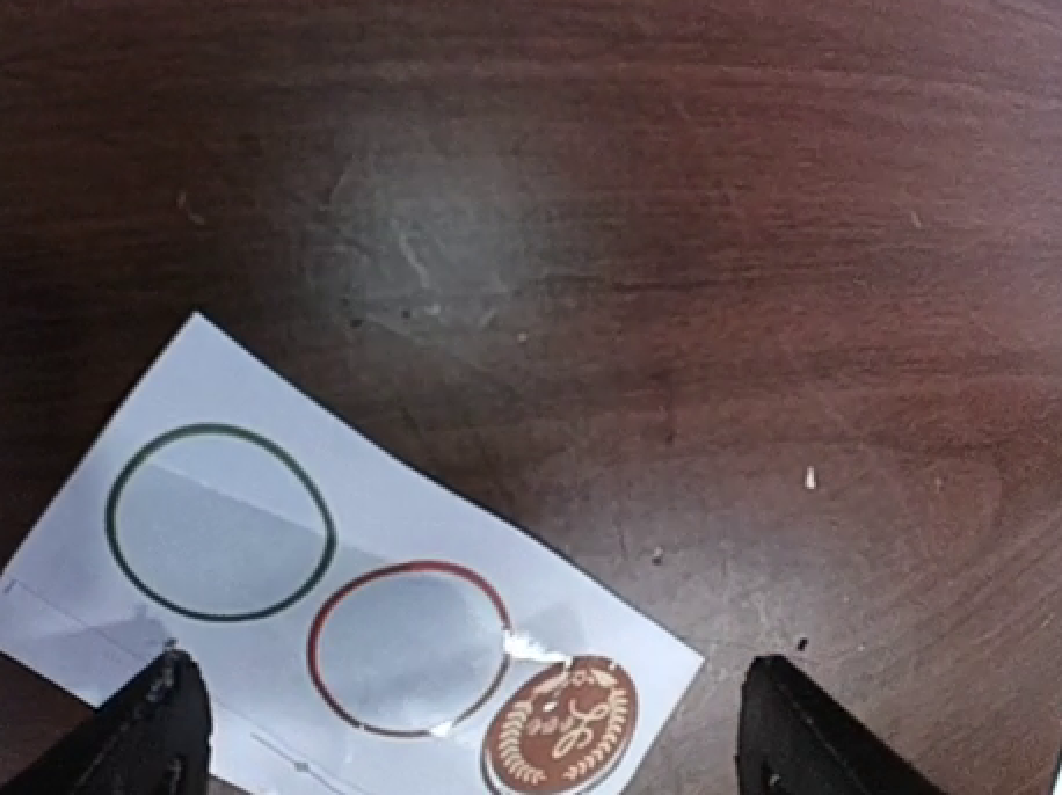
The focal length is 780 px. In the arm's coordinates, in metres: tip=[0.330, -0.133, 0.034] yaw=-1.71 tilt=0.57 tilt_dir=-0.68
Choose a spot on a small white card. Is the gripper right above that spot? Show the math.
Small white card: at (416, 670)
Where the gripper would land: (422, 636)
Offset right in the image ≈ -0.001 m
Offset up in the image ≈ -0.006 m
Image right, in the arm's axes = (cos(yaw), sin(yaw)) = (cos(-1.71), sin(-1.71)) = (-0.139, -0.990)
Image up, in the arm's axes = (-sin(yaw), cos(yaw)) = (0.990, -0.139)
Move = offset right × image right + offset up × image up = -0.001 × (-0.139, -0.990) + (-0.006) × (0.990, -0.139) = (-0.006, 0.002) m
New position = tip + move = (0.330, -0.133) + (-0.006, 0.002) = (0.324, -0.131) m
Length of the move = √((-0.006)² + 0.002²) = 0.006 m
Lined up (within 0.02 m)? 0.006 < 0.02, so yes
